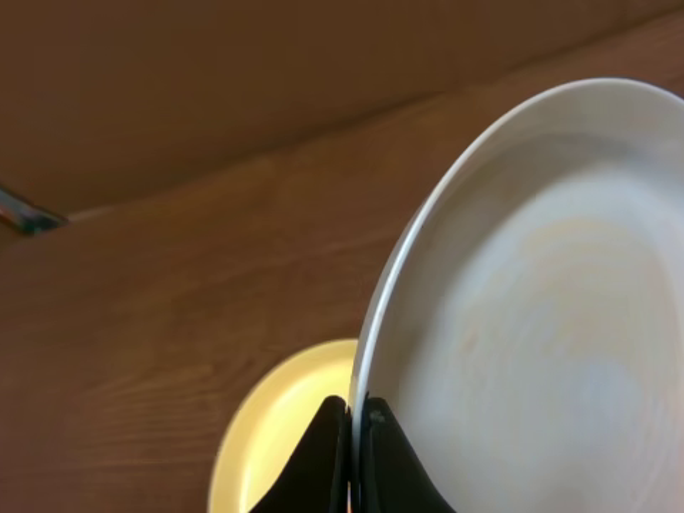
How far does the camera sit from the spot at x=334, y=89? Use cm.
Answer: 47.5 centimeters.
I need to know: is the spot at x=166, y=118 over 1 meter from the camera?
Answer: No.
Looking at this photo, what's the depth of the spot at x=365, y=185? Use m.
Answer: 0.449 meters.
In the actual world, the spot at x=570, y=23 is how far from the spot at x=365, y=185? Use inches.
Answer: 9.1 inches.
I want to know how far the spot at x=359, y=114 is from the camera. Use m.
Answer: 0.501 meters.
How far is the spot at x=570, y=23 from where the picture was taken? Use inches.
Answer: 15.8 inches.
